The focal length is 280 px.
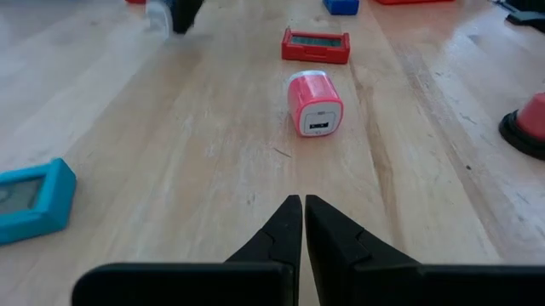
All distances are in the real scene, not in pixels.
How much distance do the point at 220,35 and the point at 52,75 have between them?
0.523 ft

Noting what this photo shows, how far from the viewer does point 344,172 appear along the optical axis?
160 millimetres

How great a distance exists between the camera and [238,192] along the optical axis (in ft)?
0.489

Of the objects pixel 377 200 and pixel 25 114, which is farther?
pixel 25 114

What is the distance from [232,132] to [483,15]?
0.387 m

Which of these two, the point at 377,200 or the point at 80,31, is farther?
the point at 80,31

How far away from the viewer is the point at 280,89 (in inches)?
8.76

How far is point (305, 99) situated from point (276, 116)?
0.036 meters

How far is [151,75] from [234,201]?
0.156m

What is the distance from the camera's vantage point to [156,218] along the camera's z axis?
13.7 centimetres

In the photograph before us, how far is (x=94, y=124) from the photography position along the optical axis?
0.616 feet

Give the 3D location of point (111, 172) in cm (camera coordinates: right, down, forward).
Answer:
(-9.4, 1.0, 15.7)

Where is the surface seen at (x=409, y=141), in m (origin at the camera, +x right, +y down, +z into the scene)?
(0.088, -0.010, 0.180)

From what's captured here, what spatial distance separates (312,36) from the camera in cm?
26.7

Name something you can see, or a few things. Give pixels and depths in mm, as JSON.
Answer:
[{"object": "pink charger", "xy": [315, 104], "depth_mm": 163}]

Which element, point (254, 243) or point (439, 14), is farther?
point (439, 14)

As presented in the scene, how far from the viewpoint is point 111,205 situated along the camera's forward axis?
0.141m

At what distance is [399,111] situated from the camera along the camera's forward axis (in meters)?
0.204
